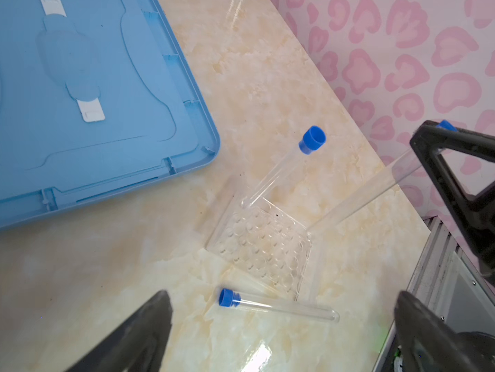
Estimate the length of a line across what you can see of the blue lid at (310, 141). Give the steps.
True size ≈ 2.2 cm
Edge pixels: (301, 151), (322, 130)
Size in the image = √((322 - 301)² + (151 - 130)²) = 30 px
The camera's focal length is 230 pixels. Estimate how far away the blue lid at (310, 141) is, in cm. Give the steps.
Depth = focal length · true size / size in the image = 230 · 2.2 / 30 = 16.9 cm
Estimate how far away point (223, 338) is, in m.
0.238
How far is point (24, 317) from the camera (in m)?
0.179
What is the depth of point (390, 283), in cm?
37.9
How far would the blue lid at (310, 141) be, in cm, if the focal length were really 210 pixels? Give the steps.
Depth = focal length · true size / size in the image = 210 · 2.2 / 30 = 15.4 cm
